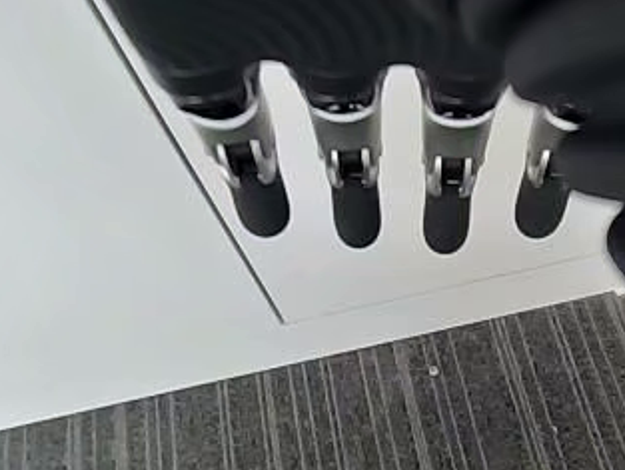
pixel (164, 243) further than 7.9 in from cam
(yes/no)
Yes.
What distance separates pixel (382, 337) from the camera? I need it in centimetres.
Around 65.5 cm.
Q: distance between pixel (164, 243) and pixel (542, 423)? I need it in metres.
Around 0.379 m.
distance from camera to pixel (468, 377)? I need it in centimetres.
Around 62.2 cm.
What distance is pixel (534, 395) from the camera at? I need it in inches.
Around 23.2 in.
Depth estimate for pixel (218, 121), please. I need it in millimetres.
Around 127 mm.
